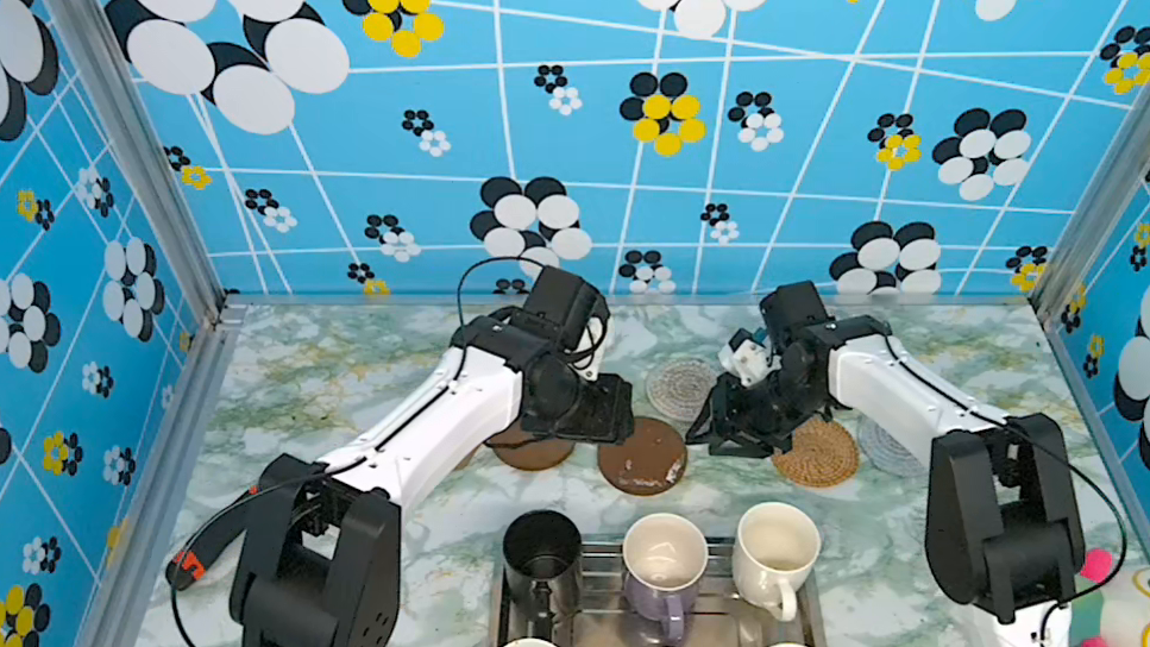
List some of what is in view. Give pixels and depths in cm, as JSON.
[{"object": "purple mug", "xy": [665, 560], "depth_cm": 96.2}, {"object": "white mug", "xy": [780, 532], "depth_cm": 90.7}, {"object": "black mug", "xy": [541, 552], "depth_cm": 94.8}]
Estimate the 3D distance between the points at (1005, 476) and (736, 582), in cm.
33.4
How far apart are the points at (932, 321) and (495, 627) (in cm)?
72.5
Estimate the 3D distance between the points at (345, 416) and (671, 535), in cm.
45.5
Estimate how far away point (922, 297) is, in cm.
126.9
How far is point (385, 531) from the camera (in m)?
0.524
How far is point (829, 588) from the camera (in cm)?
95.5
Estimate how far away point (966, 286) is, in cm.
125.3
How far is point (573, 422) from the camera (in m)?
0.841
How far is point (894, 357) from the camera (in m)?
0.756
